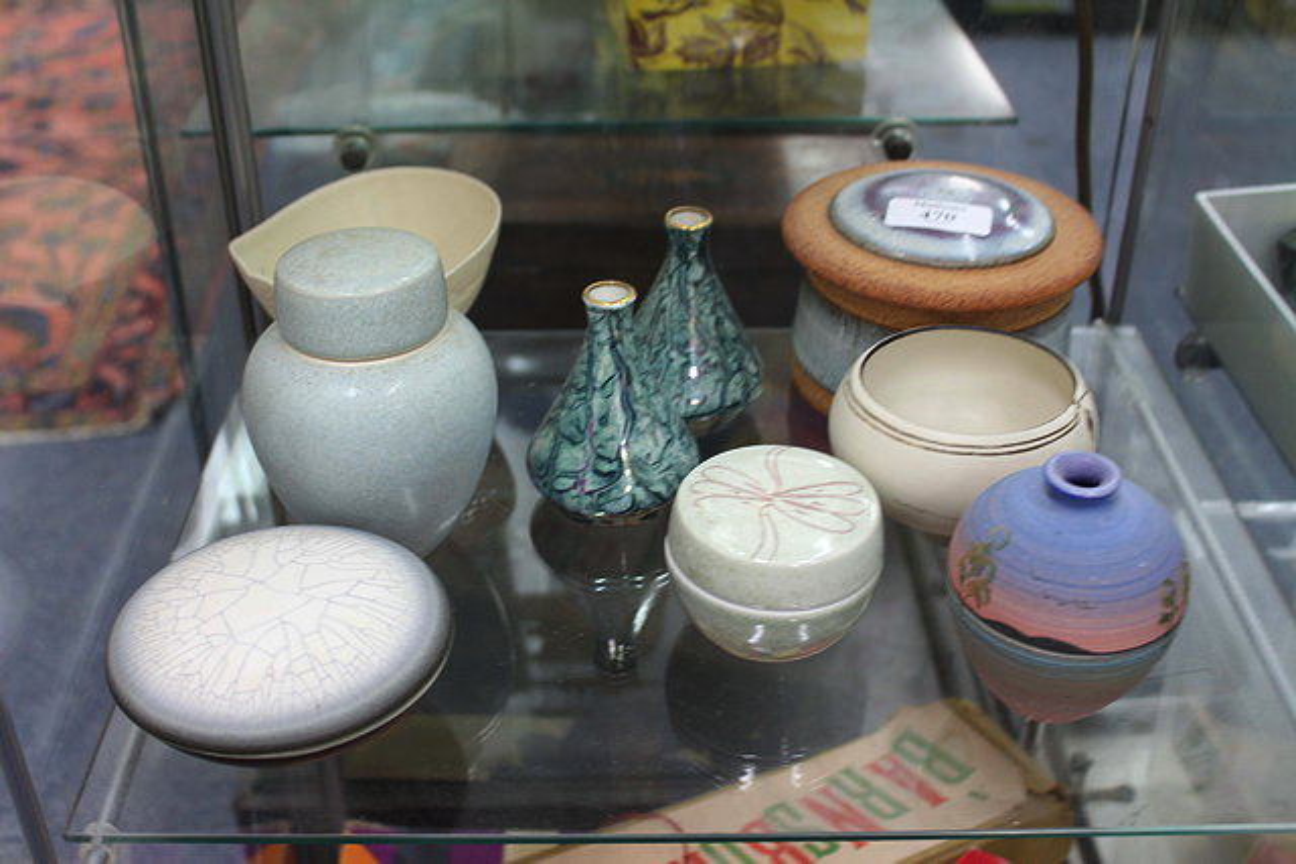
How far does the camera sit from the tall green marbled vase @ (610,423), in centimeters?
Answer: 108.4 centimeters.
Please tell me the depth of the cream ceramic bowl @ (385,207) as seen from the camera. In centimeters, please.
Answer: 125.0 centimeters.
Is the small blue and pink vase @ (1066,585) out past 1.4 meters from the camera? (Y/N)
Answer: N.
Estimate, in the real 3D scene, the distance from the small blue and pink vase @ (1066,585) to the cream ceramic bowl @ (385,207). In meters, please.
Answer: 0.473 meters.
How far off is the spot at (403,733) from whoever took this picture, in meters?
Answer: 1.033 meters.
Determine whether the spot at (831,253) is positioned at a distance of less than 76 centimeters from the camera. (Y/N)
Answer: N.
